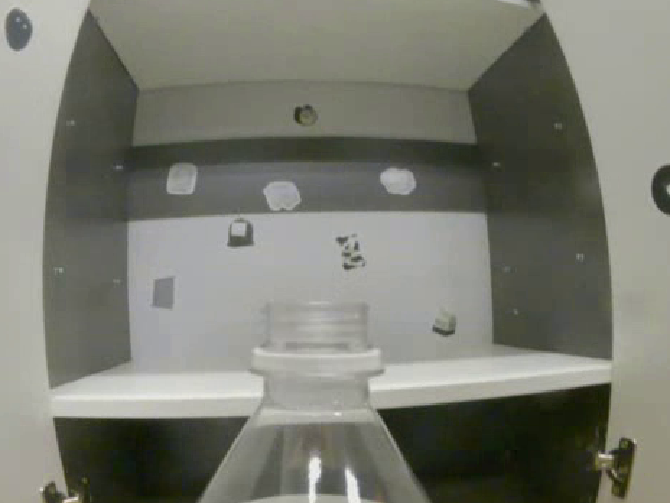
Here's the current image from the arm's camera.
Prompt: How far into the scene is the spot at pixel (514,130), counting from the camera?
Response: about 20.8 in

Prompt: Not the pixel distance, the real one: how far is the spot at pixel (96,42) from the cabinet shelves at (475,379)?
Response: about 20.5 in

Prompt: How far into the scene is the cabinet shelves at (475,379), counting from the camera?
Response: about 12.4 in

